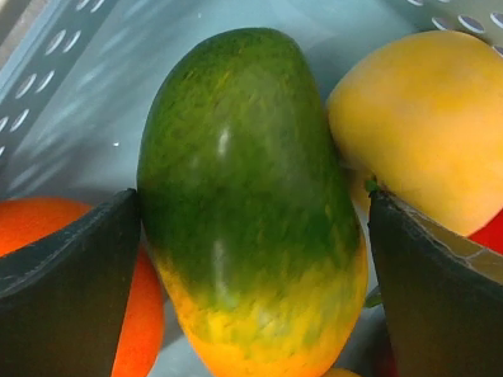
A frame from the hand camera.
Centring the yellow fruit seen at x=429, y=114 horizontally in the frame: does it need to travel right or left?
left
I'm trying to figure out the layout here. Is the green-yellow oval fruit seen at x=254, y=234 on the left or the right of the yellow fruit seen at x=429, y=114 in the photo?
left
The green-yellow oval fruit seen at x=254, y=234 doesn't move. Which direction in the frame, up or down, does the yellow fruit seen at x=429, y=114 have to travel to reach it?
down
